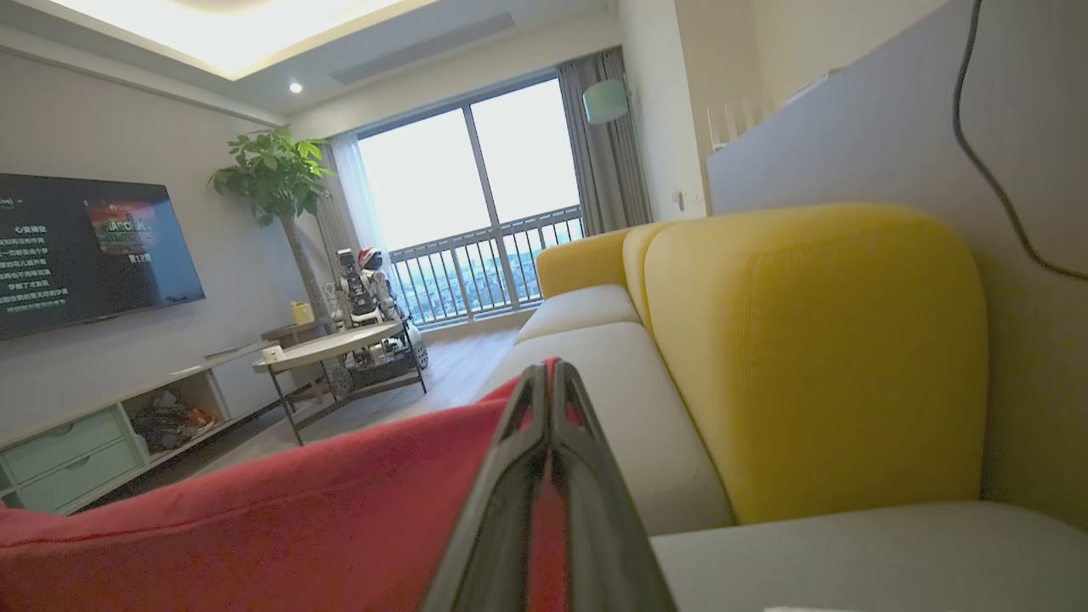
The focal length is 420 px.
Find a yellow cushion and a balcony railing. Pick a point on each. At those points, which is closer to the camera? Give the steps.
Yellow cushion: pixel (818, 308), depth ≈ 47.7 cm
Balcony railing: pixel (459, 273), depth ≈ 422.3 cm
Compare the depths: 47.7 < 422.3
Answer: yellow cushion
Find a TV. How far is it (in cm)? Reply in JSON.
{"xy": [96, 262], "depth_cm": 205.4}
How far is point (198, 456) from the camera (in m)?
2.386
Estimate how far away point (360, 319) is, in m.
2.960
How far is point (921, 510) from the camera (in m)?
0.433
